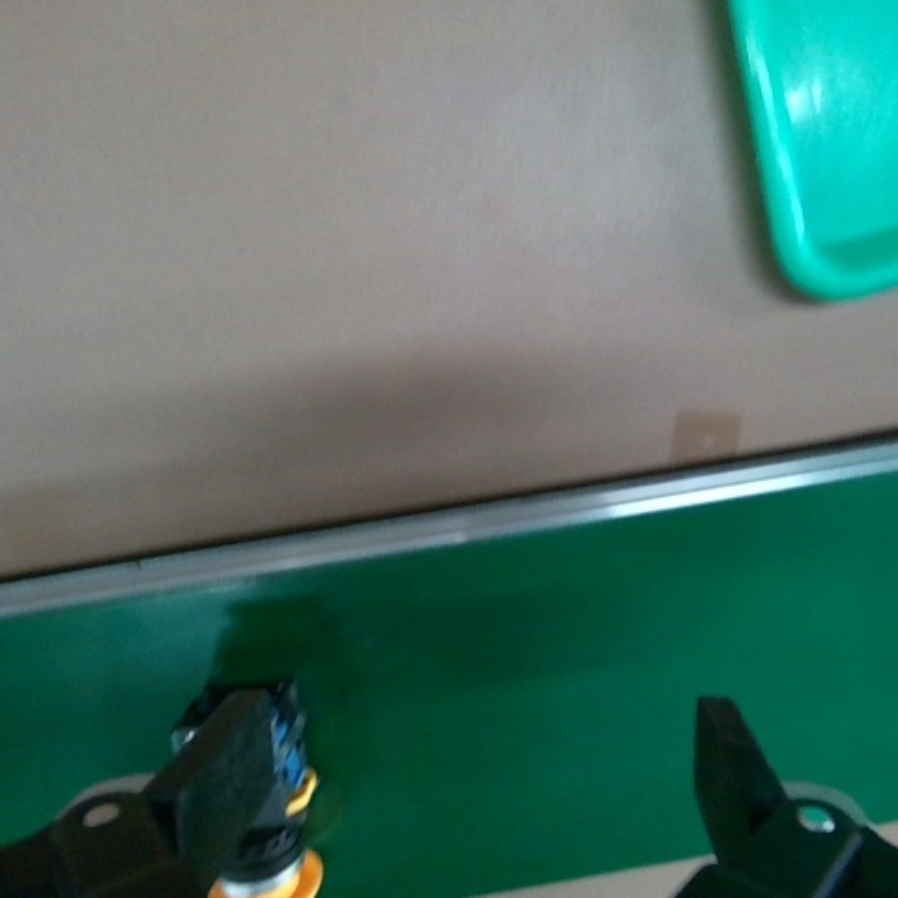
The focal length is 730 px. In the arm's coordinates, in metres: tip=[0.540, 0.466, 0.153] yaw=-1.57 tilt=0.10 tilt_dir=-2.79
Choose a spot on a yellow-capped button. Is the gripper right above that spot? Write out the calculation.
Yellow-capped button: at (290, 754)
Going straight down, the gripper lands at: (494, 570)
Offset right in the picture: about -0.071 m
Offset up in the picture: about -0.061 m
Picture right, in the arm's axes = (cos(yaw), sin(yaw)) = (cos(-1.57), sin(-1.57)) = (0.001, -1.000)
Picture up, in the arm's axes = (-sin(yaw), cos(yaw)) = (1.000, 0.001)
Move = offset right * picture right + offset up * picture up = -0.071 * (0.001, -1.000) + (-0.061) * (1.000, 0.001) = (-0.061, 0.071) m
Goal = tip + move = (0.540, 0.466) + (-0.061, 0.071) = (0.479, 0.537) m
Distance to move = sqrt((-0.061)^2 + 0.071^2) = 0.094 m
Lined up (within 0.02 m)? 0.094 >= 0.02, so no
